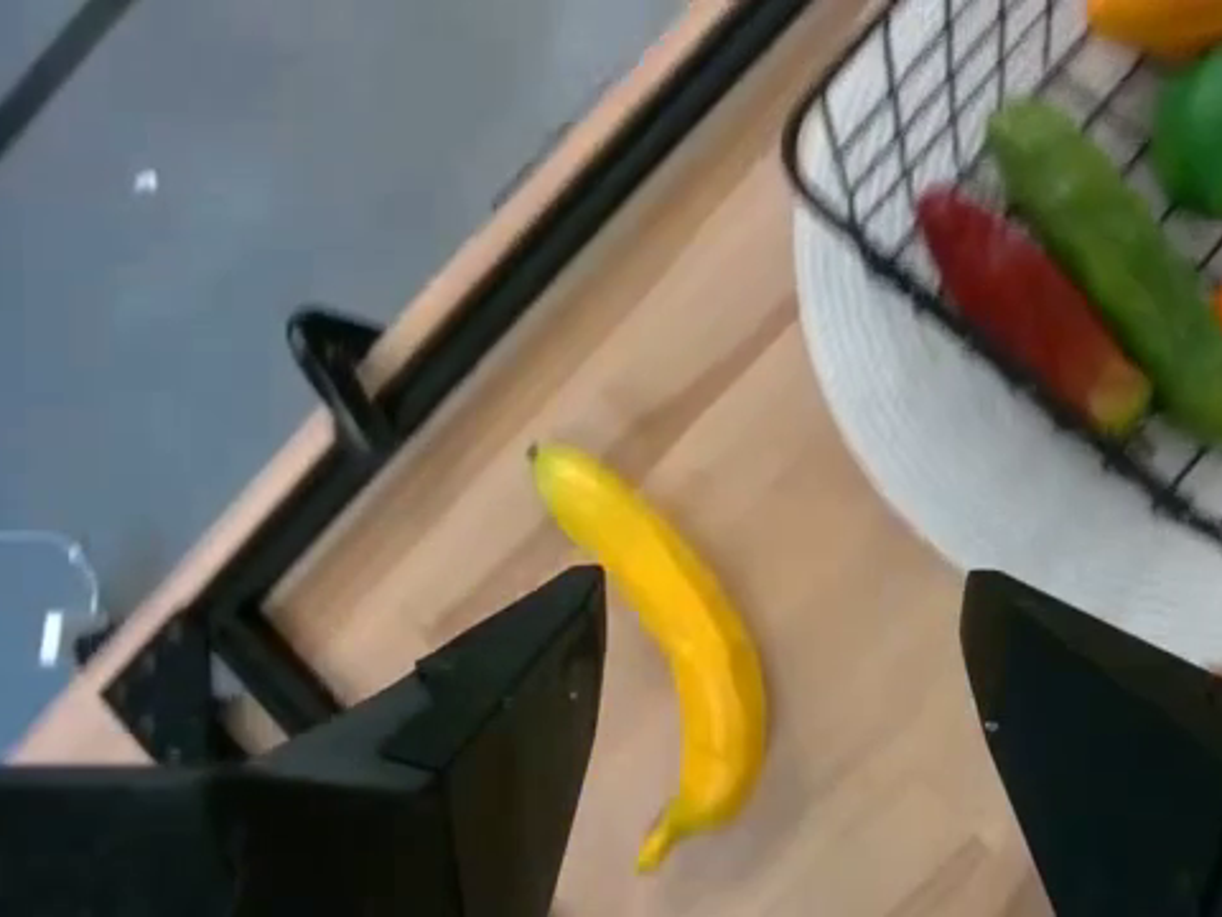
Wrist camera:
(1) Teleop here, how wide is the red pepper so I can set the jaws? Roughly is fine. Reply in plain English.
Solution: I'd say 38 millimeters.
(2) how long the red pepper in real life
Roughly is fine. Reply in plain English.
Solution: 125 millimeters end to end.
(3) Say how far the cucumber located at (1123, 250) is from the red pepper located at (1024, 304). Roughly is fine. Reply in plain English.
Solution: About 41 millimeters.
(4) Where along the depth axis is the cucumber, counting from the camera? Roughly is fine. Reply in plain English.
Solution: About 317 millimeters.
